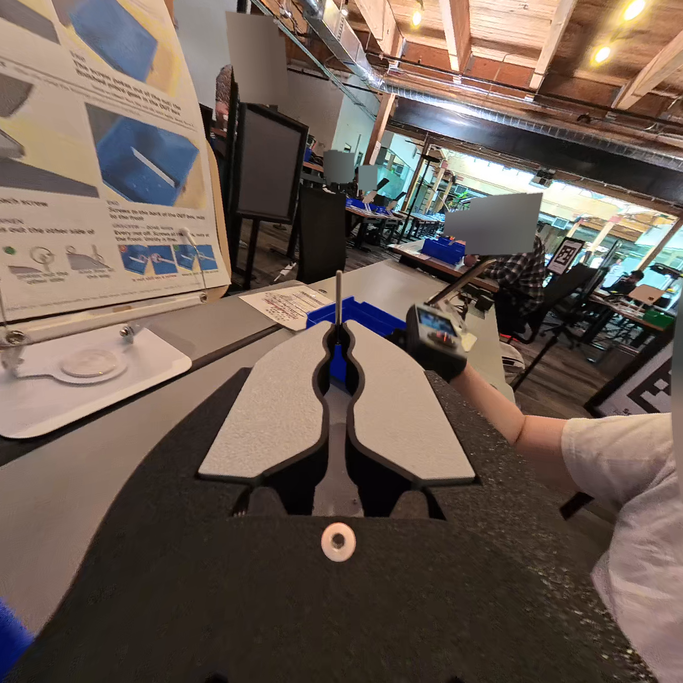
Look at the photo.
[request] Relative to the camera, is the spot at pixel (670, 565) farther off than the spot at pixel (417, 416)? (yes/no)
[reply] Yes.
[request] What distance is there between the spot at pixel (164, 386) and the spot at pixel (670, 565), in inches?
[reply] About 25.2 inches, straight-line.
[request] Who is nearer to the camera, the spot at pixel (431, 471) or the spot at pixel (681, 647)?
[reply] Going with the spot at pixel (431, 471).
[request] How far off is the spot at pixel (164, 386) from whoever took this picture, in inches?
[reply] Close to 17.0 inches.
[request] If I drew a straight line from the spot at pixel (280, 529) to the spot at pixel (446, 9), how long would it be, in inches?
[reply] Around 206.7 inches, point to point.
